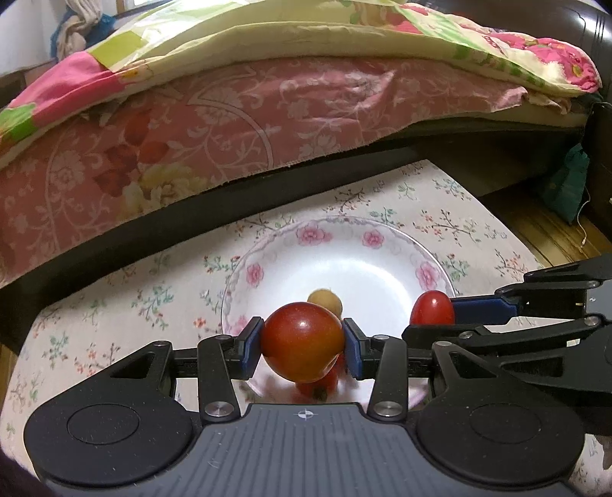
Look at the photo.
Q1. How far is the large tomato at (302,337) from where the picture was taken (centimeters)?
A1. 12.1

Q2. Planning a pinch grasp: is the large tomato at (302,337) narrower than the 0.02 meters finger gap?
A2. No

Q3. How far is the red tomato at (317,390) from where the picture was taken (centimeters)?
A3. 16.7

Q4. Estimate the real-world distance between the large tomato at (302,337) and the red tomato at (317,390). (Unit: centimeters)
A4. 6.8

